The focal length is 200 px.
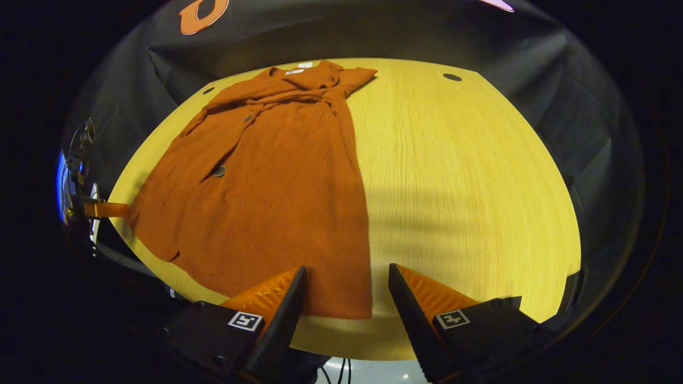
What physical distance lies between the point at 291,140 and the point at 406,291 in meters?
0.249

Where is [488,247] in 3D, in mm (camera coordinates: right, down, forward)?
(149, 65, 150)

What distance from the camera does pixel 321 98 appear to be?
31.4 centimetres

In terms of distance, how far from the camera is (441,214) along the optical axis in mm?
180

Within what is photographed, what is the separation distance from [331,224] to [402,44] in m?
0.631

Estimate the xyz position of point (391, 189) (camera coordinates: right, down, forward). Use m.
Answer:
(0.053, -0.003, 0.206)

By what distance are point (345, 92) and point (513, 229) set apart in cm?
36.7

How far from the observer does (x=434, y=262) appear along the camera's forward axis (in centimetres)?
15.4

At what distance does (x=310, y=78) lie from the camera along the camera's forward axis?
350mm

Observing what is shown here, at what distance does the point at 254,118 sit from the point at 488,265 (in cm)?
41.6

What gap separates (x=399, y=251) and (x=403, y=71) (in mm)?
511

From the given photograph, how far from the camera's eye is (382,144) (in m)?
0.249

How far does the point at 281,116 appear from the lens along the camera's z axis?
0.996 feet

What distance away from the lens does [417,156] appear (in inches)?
9.04

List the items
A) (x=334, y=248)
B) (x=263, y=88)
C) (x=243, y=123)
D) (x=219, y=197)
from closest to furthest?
(x=334, y=248) < (x=219, y=197) < (x=243, y=123) < (x=263, y=88)

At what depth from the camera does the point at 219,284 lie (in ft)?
0.493

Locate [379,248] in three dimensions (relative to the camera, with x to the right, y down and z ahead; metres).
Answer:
(0.034, 0.059, 0.170)

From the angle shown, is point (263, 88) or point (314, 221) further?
point (263, 88)

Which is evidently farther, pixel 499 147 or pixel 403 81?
pixel 403 81

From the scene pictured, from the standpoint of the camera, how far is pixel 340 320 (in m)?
0.134

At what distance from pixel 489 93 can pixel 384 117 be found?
0.358 m

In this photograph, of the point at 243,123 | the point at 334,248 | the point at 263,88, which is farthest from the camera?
the point at 263,88

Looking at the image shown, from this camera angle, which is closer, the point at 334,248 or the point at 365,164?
the point at 334,248
